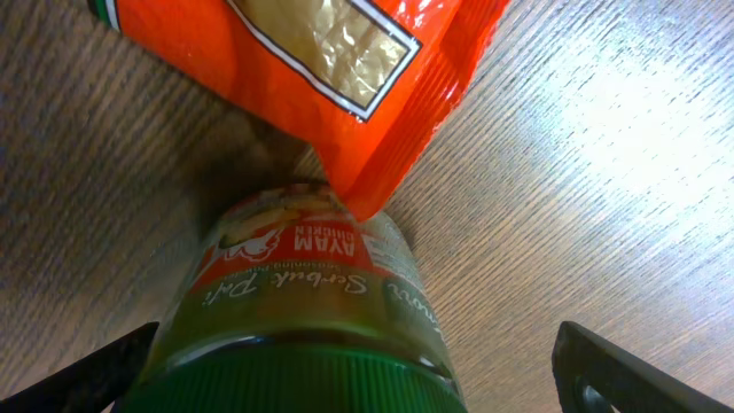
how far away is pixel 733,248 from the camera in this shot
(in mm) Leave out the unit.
141
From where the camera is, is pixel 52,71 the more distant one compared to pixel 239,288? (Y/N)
Y
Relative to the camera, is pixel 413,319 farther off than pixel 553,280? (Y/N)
N
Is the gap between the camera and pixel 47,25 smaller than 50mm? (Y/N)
N
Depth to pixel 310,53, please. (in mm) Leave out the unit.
64
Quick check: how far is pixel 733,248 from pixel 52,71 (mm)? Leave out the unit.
229
